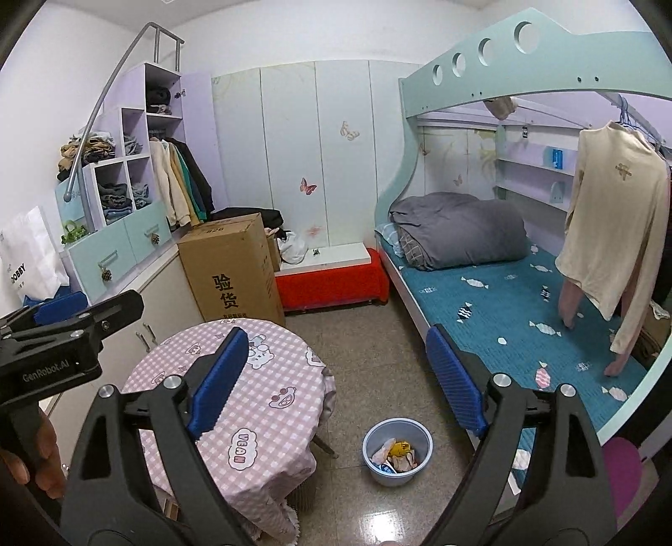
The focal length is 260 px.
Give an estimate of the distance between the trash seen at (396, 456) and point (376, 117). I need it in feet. 6.6
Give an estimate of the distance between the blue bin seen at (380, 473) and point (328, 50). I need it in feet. 7.8
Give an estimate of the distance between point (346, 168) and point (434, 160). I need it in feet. 2.3
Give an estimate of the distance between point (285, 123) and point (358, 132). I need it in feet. 1.7
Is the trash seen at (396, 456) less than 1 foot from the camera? no
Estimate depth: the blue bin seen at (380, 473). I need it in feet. 2.0
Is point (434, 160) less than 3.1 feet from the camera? no
